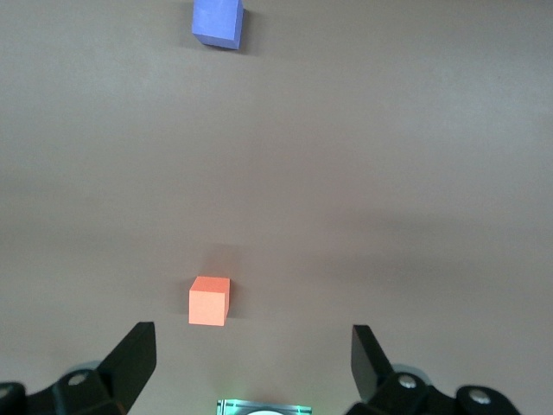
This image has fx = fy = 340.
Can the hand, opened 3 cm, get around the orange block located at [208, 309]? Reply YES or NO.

NO

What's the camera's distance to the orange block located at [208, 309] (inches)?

roughly 22.4 in

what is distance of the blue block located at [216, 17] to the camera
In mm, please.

roughly 453 mm

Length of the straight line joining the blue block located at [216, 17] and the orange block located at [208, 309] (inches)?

roughly 17.6 in

